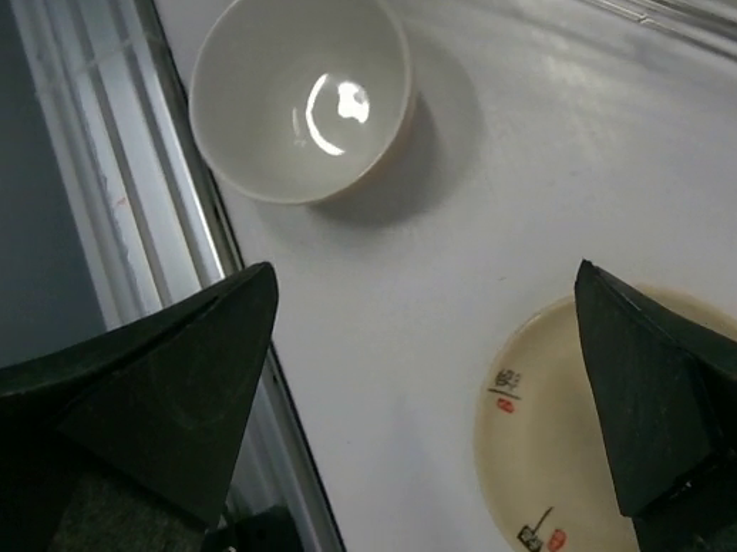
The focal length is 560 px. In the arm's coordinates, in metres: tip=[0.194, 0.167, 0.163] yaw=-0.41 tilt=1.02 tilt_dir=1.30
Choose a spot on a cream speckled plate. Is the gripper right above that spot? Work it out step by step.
Cream speckled plate: at (538, 441)
Where the gripper would land: (501, 277)
Offset right in the image ~ 0.019 m
Offset up in the image ~ -0.082 m
Image right, in the arm's axes = (cos(yaw), sin(yaw)) = (cos(-0.41), sin(-0.41)) = (0.917, -0.399)
Image up, in the arm's axes = (-sin(yaw), cos(yaw)) = (0.399, 0.917)
Move = offset right * image right + offset up * image up = 0.019 * (0.917, -0.399) + (-0.082) * (0.399, 0.917) = (-0.015, -0.083) m
Goal = tip + move = (0.194, 0.167) + (-0.015, -0.083) = (0.179, 0.084) m
Distance to move = sqrt((-0.015)**2 + (-0.083)**2) = 0.084 m
Lined up (within 0.02 m)? 0.084 >= 0.02, so no
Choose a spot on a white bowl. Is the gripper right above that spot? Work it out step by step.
White bowl: at (300, 96)
Where the gripper would land: (501, 277)
Offset right in the image ~ -0.120 m
Offset up in the image ~ 0.109 m
Image right, in the arm's axes = (cos(yaw), sin(yaw)) = (cos(-0.41), sin(-0.41)) = (0.917, -0.399)
Image up, in the arm's axes = (-sin(yaw), cos(yaw)) = (0.399, 0.917)
Move = offset right * image right + offset up * image up = -0.120 * (0.917, -0.399) + 0.109 * (0.399, 0.917) = (-0.067, 0.148) m
Goal = tip + move = (0.194, 0.167) + (-0.067, 0.148) = (0.127, 0.315) m
Distance to move = sqrt((-0.067)**2 + 0.148**2) = 0.162 m
Lined up (within 0.02 m)? 0.162 >= 0.02, so no
